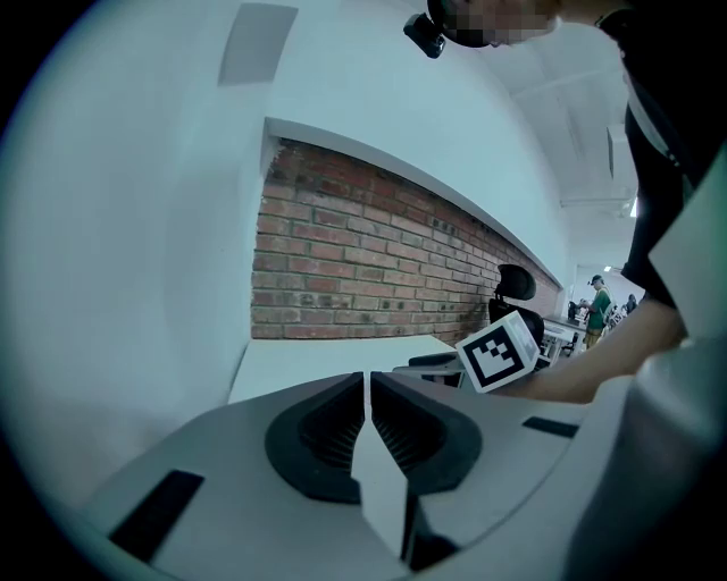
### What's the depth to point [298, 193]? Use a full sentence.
Looking through the camera, point [298, 193] is about 507mm away.

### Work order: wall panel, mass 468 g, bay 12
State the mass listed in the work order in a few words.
468 g

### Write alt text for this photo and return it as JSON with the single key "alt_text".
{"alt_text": "Fisheye view from a gripper over a white surface, with a brick wall behind and a black-and-white patterned marker cube near a person's arm."}

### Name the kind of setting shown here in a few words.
An indoor office-like room

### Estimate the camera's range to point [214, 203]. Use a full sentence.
The camera sees point [214, 203] at a depth of 228mm.

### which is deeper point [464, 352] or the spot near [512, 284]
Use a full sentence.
Between the spot near [512, 284] and point [464, 352], the one that lies farther from the camera is the spot near [512, 284].

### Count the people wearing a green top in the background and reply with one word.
One

